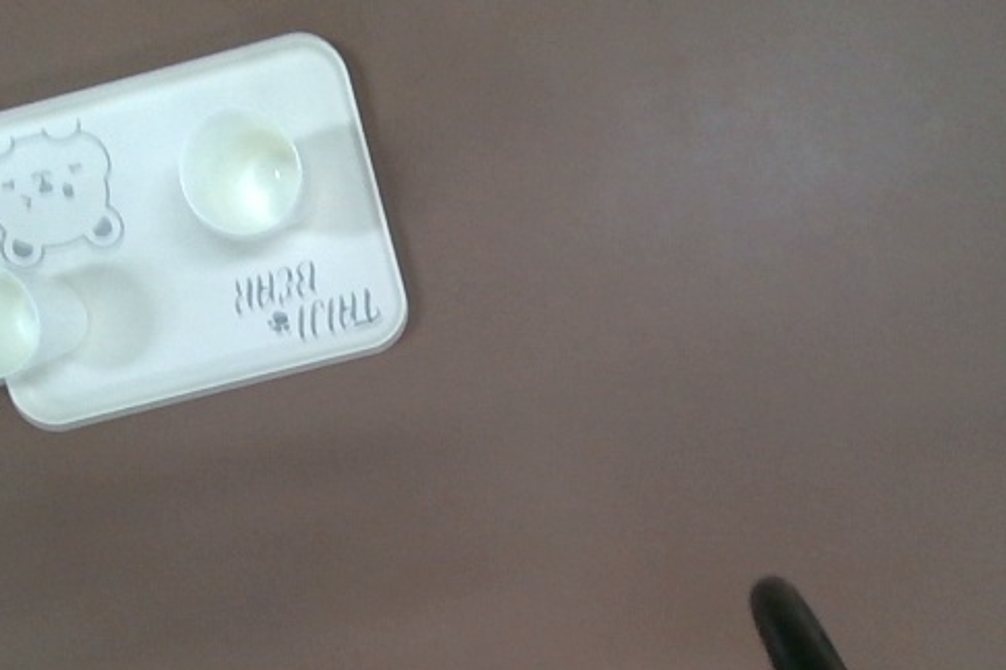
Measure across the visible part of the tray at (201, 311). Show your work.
Actual size ~ 22.5 cm
Opposite edges: (127, 80), (211, 391)
Apparent size = sqrt((211 - 127)**2 + (391 - 80)**2) = 322 px
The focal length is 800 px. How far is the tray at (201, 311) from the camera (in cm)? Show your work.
Depth = focal length * actual size / apparent size = 800 * 22.5 / 322 = 55.9 cm
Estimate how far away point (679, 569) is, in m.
0.625
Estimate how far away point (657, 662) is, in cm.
64.1
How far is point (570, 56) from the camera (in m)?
0.553
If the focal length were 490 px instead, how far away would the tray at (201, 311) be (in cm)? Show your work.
Depth = focal length * actual size / apparent size = 490 * 22.5 / 322 = 34.2 cm
